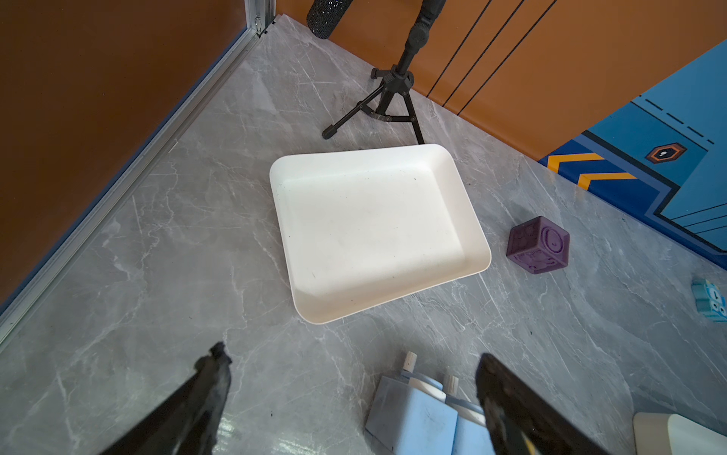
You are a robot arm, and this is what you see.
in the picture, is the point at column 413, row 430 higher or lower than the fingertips The point at column 413, row 430 is lower in the picture.
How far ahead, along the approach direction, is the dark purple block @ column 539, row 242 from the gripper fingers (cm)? About 26 cm.
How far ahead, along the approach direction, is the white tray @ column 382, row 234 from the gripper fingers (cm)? About 25 cm.
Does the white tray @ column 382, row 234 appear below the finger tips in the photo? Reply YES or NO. NO.
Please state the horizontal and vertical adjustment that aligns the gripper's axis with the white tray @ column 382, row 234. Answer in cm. Move the gripper 4 cm right and 9 cm down.
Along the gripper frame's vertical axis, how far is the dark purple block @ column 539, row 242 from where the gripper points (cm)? Move 10 cm down.
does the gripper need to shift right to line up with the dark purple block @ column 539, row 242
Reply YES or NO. YES
